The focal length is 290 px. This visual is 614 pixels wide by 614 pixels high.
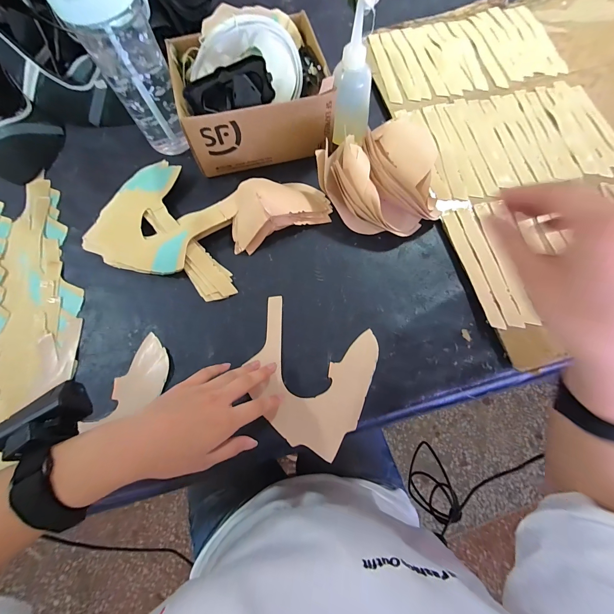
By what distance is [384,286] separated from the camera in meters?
0.395

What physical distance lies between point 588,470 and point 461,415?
0.931 metres

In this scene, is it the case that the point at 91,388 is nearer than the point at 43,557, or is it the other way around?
the point at 91,388

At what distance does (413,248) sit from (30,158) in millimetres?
615

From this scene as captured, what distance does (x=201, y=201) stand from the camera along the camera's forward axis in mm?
459

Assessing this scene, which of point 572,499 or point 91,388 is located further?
point 91,388

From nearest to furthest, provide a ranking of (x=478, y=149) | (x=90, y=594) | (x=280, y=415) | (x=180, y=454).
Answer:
1. (x=180, y=454)
2. (x=280, y=415)
3. (x=478, y=149)
4. (x=90, y=594)

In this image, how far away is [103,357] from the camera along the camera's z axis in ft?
1.236

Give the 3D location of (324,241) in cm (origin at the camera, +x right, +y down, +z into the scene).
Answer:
(2.5, -9.5, 41.6)

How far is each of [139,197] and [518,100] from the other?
0.611m

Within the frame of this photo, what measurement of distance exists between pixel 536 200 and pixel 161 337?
410mm

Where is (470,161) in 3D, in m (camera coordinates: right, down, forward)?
(0.245, -0.217, 0.432)

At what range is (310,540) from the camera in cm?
26.8

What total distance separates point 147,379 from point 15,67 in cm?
51.5

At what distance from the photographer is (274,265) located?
409 mm

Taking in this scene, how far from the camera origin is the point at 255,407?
298mm

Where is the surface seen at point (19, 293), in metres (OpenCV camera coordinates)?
(-0.400, -0.019, 0.401)

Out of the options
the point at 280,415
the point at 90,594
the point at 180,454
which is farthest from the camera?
the point at 90,594

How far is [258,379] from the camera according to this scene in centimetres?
32.2

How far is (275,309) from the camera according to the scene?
39.0 centimetres

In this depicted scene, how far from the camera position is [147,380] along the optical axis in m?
0.358

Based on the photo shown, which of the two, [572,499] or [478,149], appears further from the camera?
[478,149]

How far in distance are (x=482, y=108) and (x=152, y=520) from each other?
1.411 m
